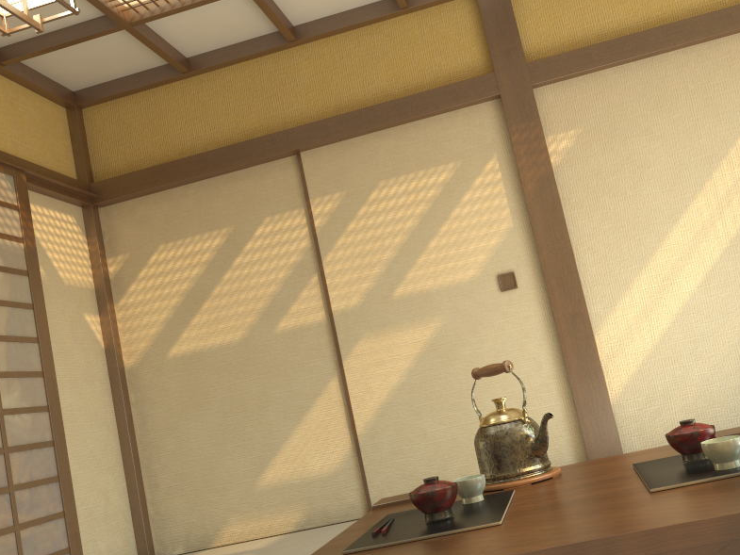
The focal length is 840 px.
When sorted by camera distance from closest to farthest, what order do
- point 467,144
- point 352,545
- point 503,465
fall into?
point 352,545, point 503,465, point 467,144

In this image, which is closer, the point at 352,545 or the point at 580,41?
the point at 352,545

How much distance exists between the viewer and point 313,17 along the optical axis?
5.15 meters

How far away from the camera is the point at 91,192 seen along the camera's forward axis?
5405 mm

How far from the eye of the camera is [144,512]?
16.8ft

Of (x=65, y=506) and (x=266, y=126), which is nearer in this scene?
(x=65, y=506)

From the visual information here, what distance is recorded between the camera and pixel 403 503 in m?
2.12

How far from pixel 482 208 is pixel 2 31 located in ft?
10.0

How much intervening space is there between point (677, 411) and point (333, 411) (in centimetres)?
197

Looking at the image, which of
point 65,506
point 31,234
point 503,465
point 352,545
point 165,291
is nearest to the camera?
point 352,545

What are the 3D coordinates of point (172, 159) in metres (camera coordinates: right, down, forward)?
(-1.25, -0.75, 5.38)

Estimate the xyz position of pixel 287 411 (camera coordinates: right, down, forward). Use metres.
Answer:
(-0.49, 0.80, 5.06)

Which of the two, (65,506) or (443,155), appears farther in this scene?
(443,155)

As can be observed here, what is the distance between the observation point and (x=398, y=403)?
4.88 meters

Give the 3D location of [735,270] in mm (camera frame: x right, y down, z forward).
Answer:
(2019, -36, 4523)

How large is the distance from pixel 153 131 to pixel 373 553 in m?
4.42

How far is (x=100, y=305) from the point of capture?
5300 mm

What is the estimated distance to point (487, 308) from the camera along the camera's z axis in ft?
15.8

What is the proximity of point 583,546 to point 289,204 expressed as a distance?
13.7ft

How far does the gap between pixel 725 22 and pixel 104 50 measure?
360cm

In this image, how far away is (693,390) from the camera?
4511 mm

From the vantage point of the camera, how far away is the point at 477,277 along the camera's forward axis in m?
4.85

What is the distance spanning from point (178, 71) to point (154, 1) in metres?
0.85
